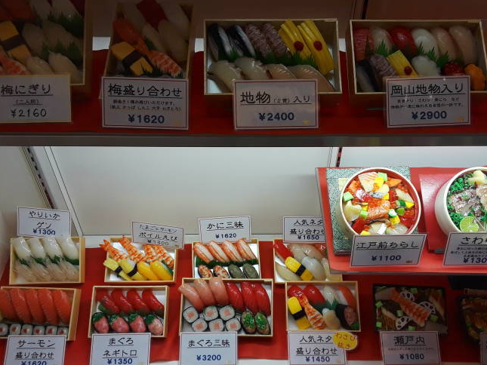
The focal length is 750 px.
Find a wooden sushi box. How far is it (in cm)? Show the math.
Location: (411, 24)
Opposite edges: (348, 62), (485, 47)
Apparent size = √((485 − 348)² + (62 − 47)²) = 138 px
True size ≈ 20.3 cm
Depth = focal length × true size / apparent size = 750 × 20.3 / 138 = 110.3 cm
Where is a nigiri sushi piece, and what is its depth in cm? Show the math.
Location: (312, 75)
Opposite edges: (293, 65), (334, 90)
Apparent size = √((334 − 293)² + (90 − 65)²) = 48 px
True size ≈ 7.1 cm
Depth = focal length × true size / apparent size = 750 × 7.1 / 48 = 110.9 cm
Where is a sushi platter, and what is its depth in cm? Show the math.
Location: (413, 54)
Opposite edges: (348, 59), (484, 50)
Apparent size = √((484 − 348)² + (59 − 50)²) = 136 px
True size ≈ 20.4 cm
Depth = focal length × true size / apparent size = 750 × 20.4 / 136 = 112.5 cm
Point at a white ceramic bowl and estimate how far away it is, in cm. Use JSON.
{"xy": [444, 197], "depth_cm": 129.2}
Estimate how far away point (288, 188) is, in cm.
151.9
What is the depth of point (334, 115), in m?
1.081
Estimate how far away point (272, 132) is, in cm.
103.7
